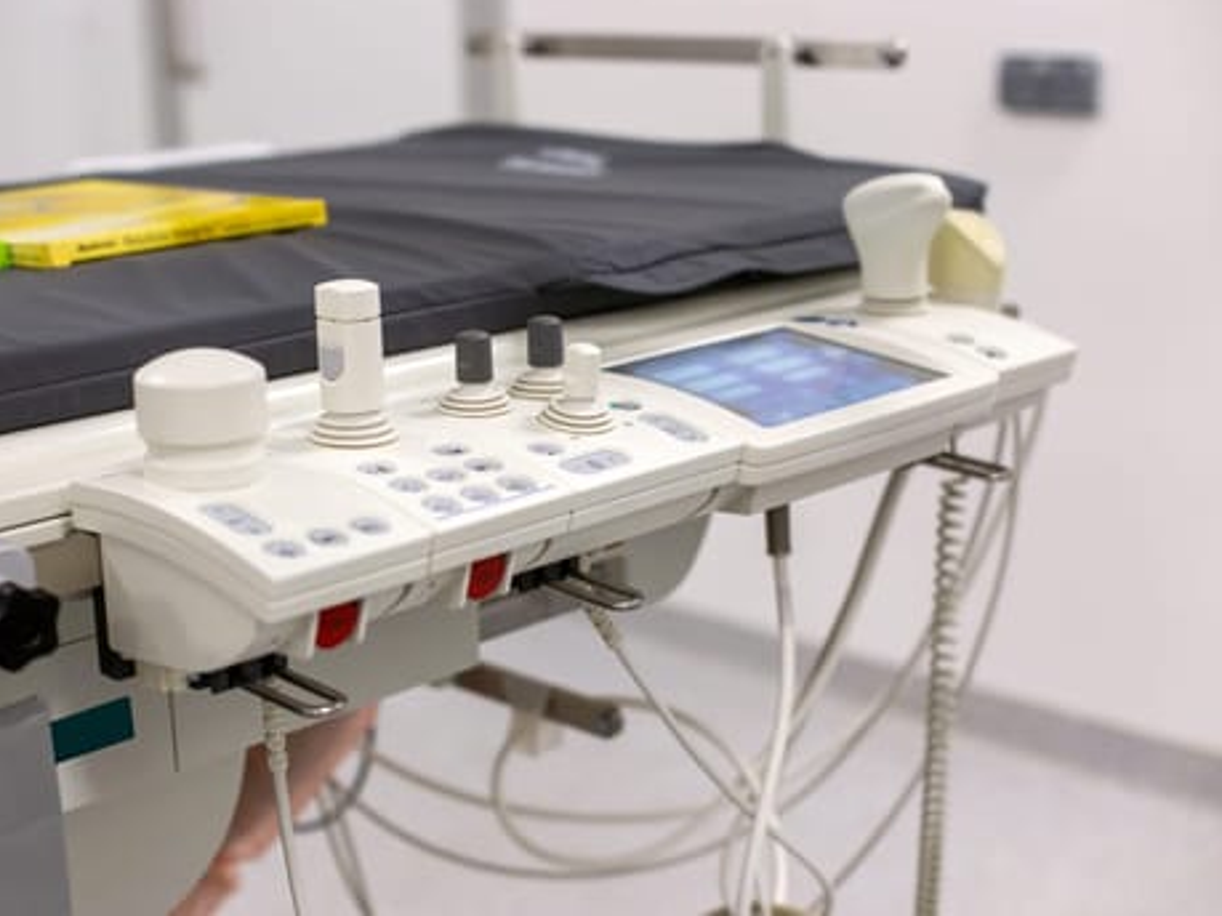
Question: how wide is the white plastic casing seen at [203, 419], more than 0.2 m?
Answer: no

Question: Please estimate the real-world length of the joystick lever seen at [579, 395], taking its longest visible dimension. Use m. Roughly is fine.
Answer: 0.06

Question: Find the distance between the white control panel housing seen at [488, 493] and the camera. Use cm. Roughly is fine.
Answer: 174

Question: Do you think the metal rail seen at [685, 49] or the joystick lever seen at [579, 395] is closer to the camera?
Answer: joystick lever

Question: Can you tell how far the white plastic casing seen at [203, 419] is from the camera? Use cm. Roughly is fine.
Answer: 168

